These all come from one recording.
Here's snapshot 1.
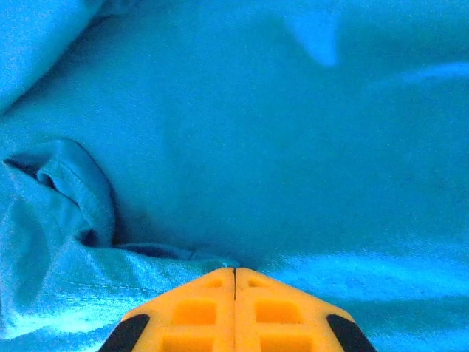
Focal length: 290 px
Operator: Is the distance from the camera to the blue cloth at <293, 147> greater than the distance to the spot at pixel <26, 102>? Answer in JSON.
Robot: {"answer": false}
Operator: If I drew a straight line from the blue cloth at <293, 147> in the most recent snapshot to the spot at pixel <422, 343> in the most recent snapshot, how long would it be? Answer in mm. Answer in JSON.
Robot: {"answer_mm": 76}
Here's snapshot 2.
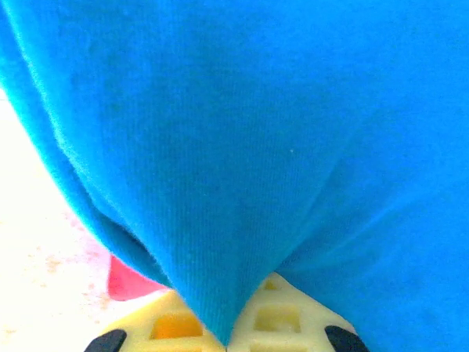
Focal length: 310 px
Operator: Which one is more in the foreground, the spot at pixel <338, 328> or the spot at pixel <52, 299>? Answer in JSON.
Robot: {"answer": "spot at pixel <338, 328>"}
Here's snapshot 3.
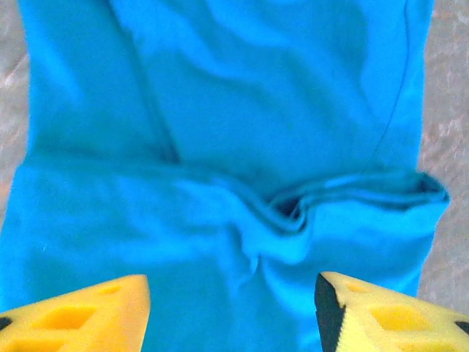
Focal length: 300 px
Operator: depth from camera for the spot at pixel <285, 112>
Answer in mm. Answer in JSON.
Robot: {"answer_mm": 171}
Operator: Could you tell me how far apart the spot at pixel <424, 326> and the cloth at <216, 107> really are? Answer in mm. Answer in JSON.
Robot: {"answer_mm": 126}
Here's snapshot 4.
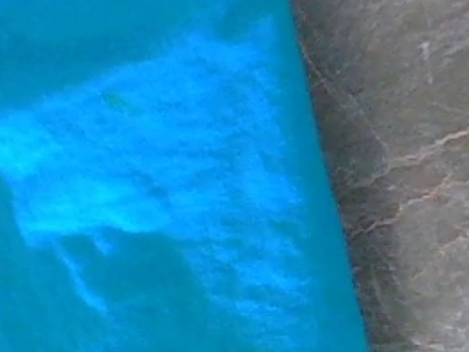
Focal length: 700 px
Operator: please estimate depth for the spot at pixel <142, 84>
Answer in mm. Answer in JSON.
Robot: {"answer_mm": 156}
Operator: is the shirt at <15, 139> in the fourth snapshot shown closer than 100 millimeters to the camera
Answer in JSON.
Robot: {"answer": false}
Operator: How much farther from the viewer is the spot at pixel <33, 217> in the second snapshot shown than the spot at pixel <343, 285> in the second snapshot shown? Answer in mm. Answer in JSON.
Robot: {"answer_mm": 329}
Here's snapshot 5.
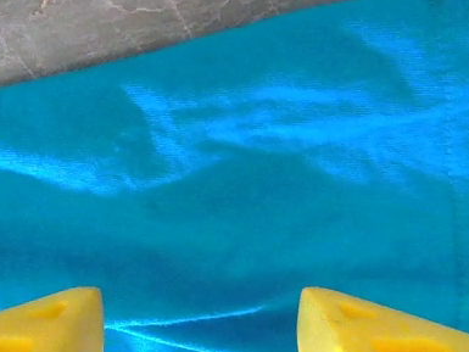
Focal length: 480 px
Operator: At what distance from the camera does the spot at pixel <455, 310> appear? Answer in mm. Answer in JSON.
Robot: {"answer_mm": 156}
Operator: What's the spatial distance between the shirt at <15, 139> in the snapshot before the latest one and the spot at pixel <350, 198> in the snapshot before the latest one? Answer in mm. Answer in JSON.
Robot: {"answer_mm": 83}
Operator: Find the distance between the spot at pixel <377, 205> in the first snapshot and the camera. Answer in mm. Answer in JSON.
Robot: {"answer_mm": 91}
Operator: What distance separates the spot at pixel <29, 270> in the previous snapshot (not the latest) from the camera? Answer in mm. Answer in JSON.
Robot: {"answer_mm": 187}
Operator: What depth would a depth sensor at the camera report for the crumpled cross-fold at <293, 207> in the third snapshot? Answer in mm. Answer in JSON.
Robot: {"answer_mm": 167}
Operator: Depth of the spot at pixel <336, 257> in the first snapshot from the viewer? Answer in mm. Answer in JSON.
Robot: {"answer_mm": 98}
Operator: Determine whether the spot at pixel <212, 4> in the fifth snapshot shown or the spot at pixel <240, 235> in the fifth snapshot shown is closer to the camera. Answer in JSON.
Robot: {"answer": "spot at pixel <212, 4> in the fifth snapshot shown"}
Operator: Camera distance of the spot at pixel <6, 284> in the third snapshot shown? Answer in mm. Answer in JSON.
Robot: {"answer_mm": 123}
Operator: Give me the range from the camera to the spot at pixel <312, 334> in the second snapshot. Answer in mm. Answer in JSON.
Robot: {"answer_mm": 60}
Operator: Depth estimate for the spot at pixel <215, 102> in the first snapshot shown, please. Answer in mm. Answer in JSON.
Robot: {"answer_mm": 105}
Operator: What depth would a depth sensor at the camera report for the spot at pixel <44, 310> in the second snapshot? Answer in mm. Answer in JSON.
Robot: {"answer_mm": 415}
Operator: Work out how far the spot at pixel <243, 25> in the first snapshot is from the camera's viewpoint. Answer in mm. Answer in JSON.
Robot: {"answer_mm": 96}
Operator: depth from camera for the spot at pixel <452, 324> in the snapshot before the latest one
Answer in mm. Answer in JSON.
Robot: {"answer_mm": 173}
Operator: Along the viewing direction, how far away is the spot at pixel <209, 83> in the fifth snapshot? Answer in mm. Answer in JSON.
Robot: {"answer_mm": 122}
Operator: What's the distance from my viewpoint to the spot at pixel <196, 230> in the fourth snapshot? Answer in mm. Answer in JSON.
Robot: {"answer_mm": 166}
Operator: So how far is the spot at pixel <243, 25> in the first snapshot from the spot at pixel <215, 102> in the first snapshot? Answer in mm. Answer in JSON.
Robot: {"answer_mm": 27}
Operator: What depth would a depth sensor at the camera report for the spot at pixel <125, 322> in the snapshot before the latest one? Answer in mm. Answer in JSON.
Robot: {"answer_mm": 179}
